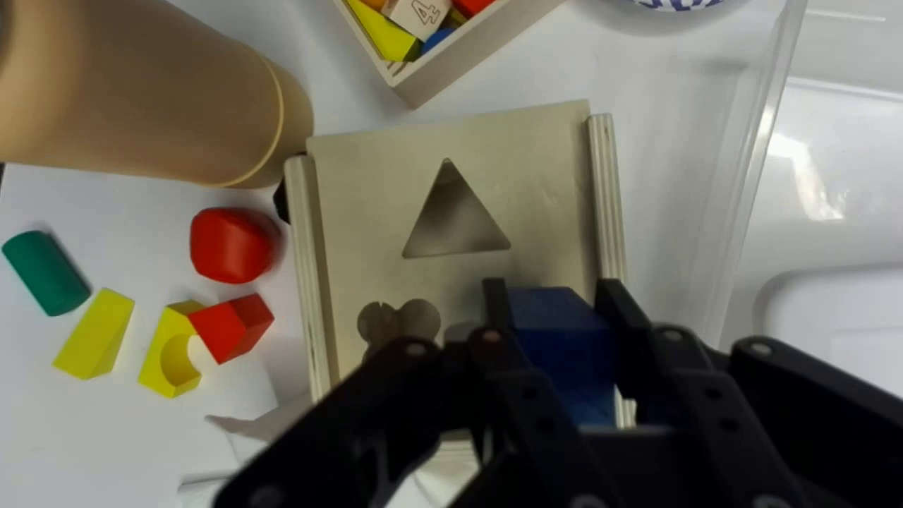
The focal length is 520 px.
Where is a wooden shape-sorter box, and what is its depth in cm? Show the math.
Position in the image: (437, 207)
Edges: (298, 269), (595, 229)
Span in pixels = √((595 − 298)² + (269 − 229)²) = 300 px
Actual span ≈ 12.9 cm
Distance from the camera = focal length × actual span ÷ span in pixels = 520 × 12.9 ÷ 300 = 22.4 cm
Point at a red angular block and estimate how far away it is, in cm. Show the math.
Position in the image: (230, 323)
Edges: (203, 340), (268, 308)
Span in pixels = √((268 − 203)² + (340 − 308)²) = 72 px
Actual span ≈ 4.7 cm
Distance from the camera = focal length × actual span ÷ span in pixels = 520 × 4.7 ÷ 72 = 33.9 cm
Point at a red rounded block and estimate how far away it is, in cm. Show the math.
Position in the image: (236, 235)
Edges: (235, 208), (235, 283)
Span in pixels = 283 − 208 = 75 px
Actual span ≈ 5.0 cm
Distance from the camera = focal length × actual span ÷ span in pixels = 520 × 5.0 ÷ 75 = 34.7 cm
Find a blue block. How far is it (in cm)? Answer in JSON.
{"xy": [566, 339], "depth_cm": 14.3}
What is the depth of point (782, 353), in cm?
11.7
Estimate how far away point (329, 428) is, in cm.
9.4
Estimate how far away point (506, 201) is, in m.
0.22
